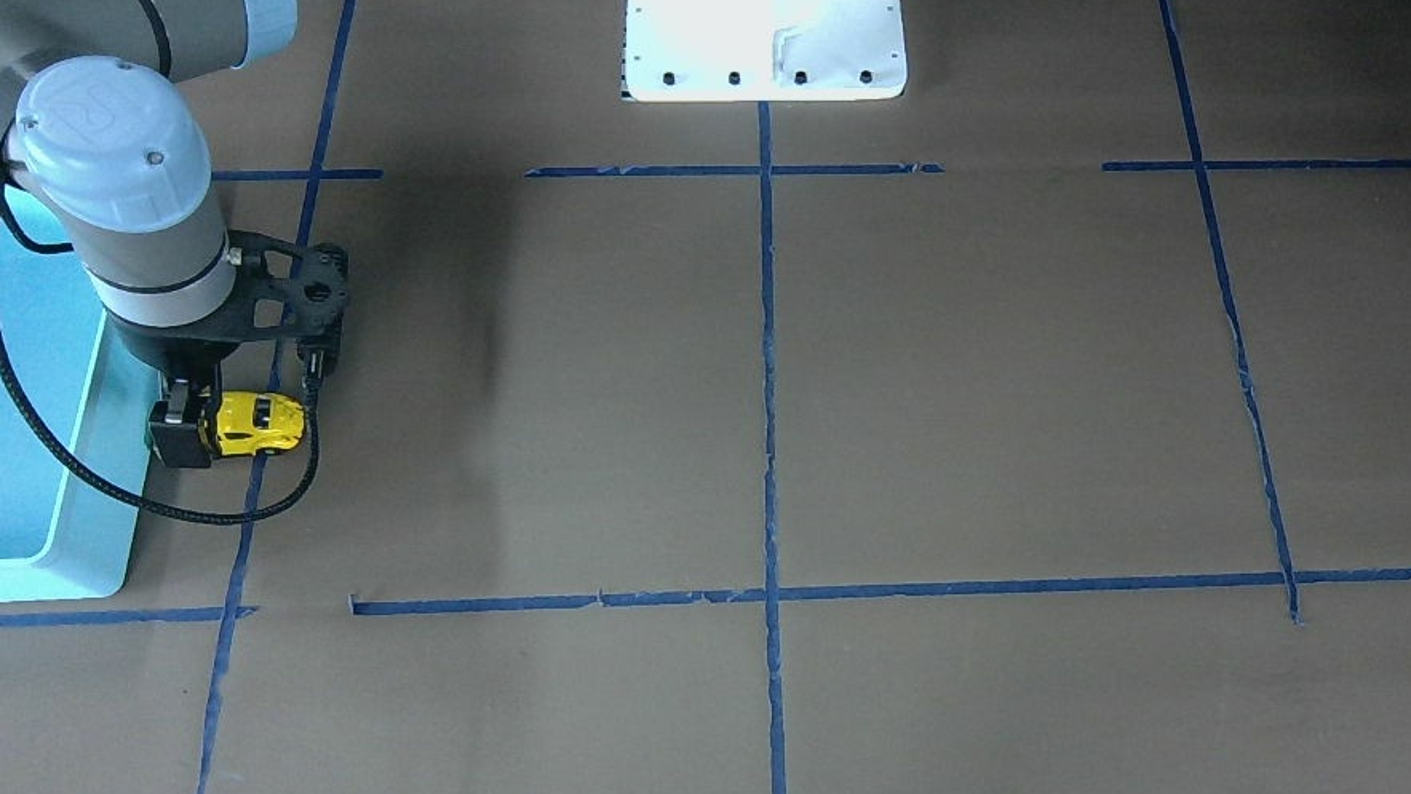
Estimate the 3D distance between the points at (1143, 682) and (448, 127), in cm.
76.9
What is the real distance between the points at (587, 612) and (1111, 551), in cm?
40.2
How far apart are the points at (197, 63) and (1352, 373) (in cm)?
87.3
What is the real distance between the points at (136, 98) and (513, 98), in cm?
50.6
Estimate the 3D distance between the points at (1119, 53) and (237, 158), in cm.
81.7
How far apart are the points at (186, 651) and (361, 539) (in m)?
0.140
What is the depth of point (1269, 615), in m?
0.846
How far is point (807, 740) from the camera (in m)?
0.787
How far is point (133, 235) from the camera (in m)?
0.565
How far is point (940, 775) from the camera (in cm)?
78.5
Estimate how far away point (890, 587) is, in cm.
84.2
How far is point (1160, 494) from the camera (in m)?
0.881
